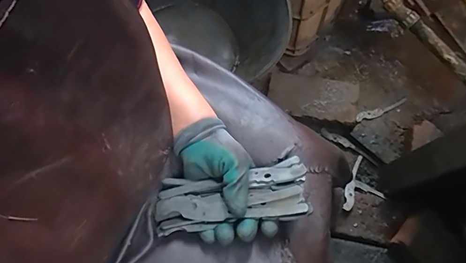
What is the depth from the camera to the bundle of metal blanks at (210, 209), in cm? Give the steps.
Opposite edges: (154, 214), (303, 187)
Actual size across the view ≈ 17.7 cm
Size in the image = √((303 − 154)² + (214 − 187)²) = 151 px
Focal length ≈ 360 px
Distance from the camera = focal length × actual size / size in the image = 360 × 17.7 / 151 = 42.2 cm
